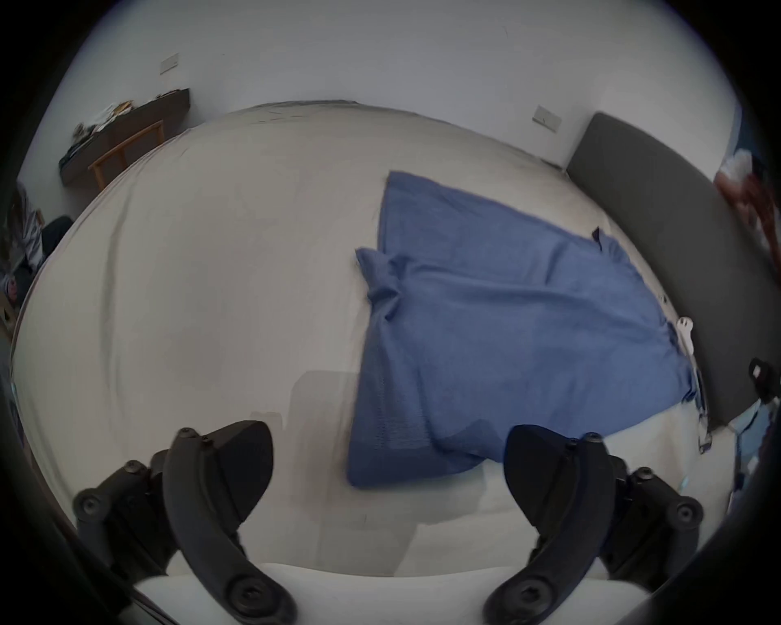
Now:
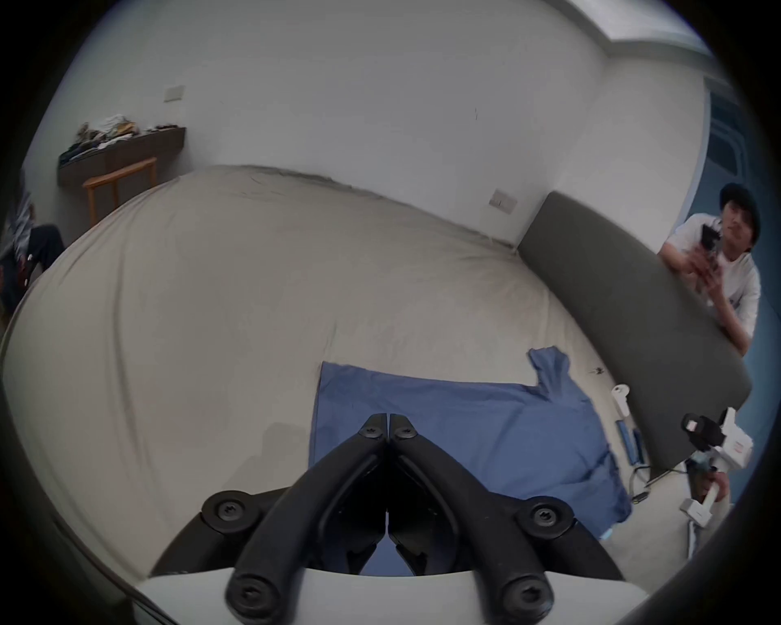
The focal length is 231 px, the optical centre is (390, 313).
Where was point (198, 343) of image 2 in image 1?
[201, 231]
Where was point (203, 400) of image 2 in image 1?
[194, 291]
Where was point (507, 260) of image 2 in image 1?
[559, 177]
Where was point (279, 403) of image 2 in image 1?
[308, 279]
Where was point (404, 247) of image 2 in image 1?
[451, 147]
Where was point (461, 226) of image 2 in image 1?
[504, 144]
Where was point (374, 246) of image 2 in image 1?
[418, 144]
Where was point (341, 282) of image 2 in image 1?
[386, 164]
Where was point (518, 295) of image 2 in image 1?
[580, 207]
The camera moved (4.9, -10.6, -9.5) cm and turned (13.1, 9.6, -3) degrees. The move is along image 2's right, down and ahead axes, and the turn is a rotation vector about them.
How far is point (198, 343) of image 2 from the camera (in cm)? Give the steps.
Match in image 1: (201, 231)
Lens distortion: too large to triangulate
Depth by eye ≈ 26.4 cm
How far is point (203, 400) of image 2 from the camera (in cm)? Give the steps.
Match in image 1: (194, 291)
Lens distortion: too large to triangulate
Depth by eye ≈ 21.6 cm
